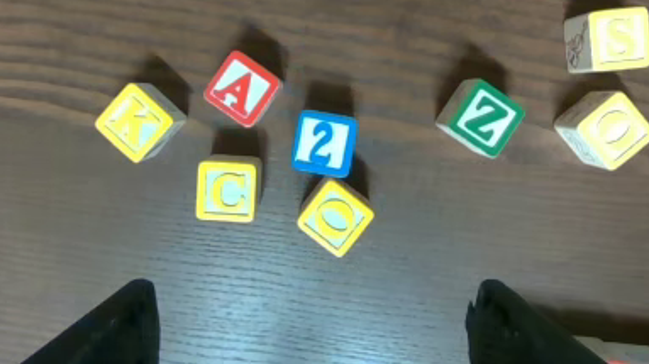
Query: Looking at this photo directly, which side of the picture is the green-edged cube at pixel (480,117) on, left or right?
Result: right
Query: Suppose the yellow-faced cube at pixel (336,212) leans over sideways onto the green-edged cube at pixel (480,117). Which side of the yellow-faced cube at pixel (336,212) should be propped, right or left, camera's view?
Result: right
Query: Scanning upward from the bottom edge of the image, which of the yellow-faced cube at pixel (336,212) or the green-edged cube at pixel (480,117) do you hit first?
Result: the yellow-faced cube
